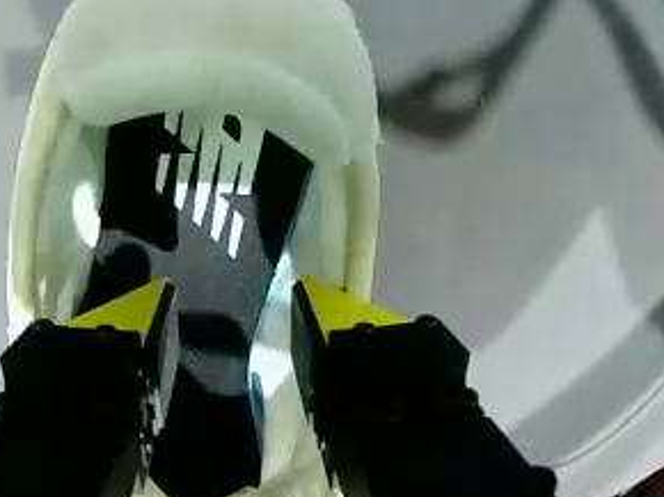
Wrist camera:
Pixel (610, 10) sits 185 millimetres from the camera.
The dark insole at (207, 186) sits 138 millimetres from the camera.
Pixel (5, 317) sits 186 millimetres from the camera.
Pixel (5, 259) sits 175 millimetres from the camera.
Pixel (520, 161) sits 206 millimetres from the camera.
Pixel (566, 76) sits 194 millimetres from the camera.
As far as I can tell, pixel (623, 243) is 251 millimetres from the camera.
The estimated distance from pixel (566, 76) to the dark insole at (207, 186) is 165 millimetres.
